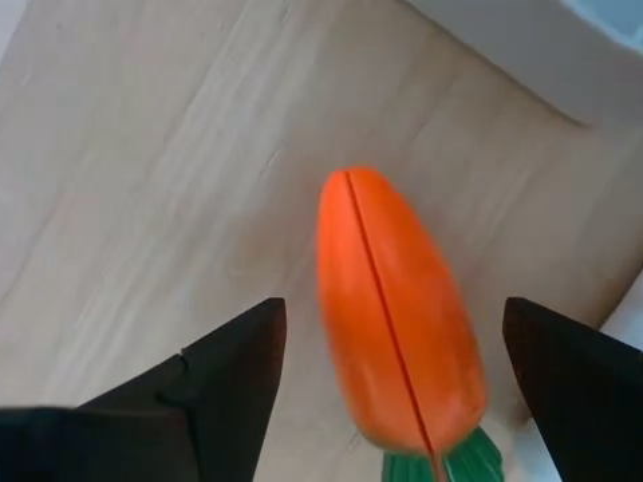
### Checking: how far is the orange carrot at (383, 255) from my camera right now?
10.1 cm

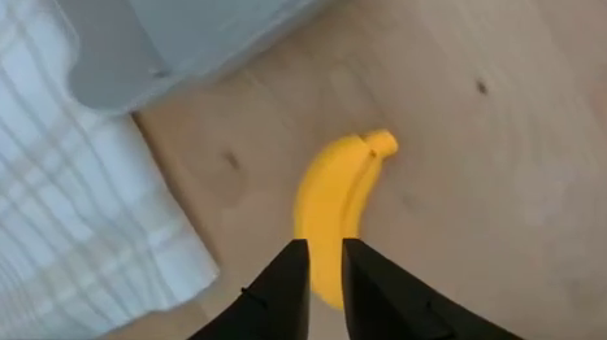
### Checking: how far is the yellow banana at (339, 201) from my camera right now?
18.8 cm

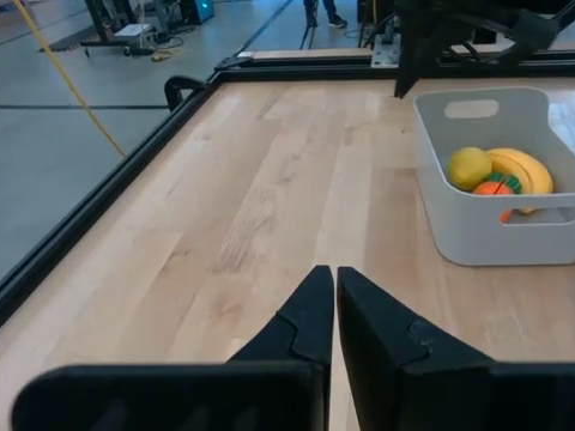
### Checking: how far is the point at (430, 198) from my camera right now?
36.7 cm

